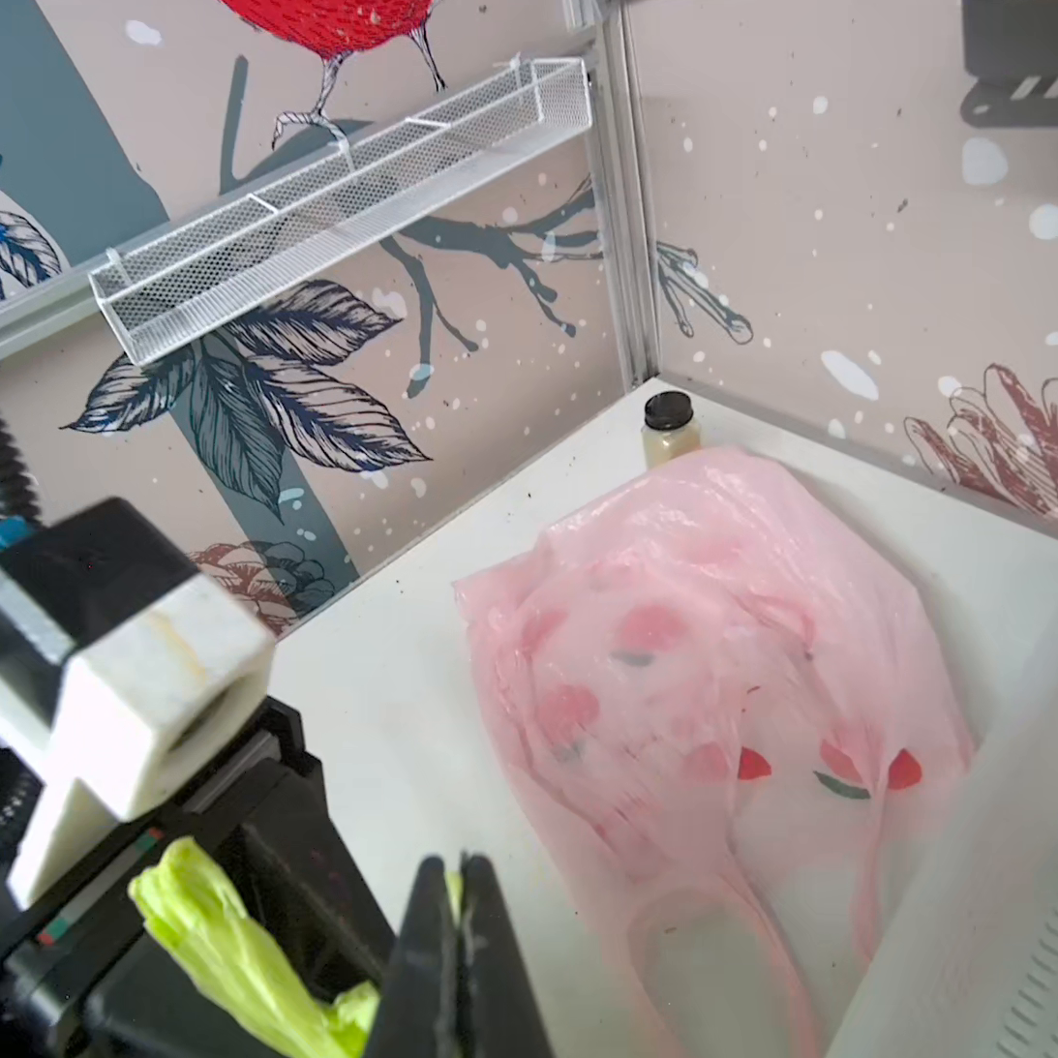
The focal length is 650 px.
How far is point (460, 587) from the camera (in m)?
0.613
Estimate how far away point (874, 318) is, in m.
0.604
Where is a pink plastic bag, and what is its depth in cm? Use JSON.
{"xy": [726, 727], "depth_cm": 48.5}
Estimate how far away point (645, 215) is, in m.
0.764
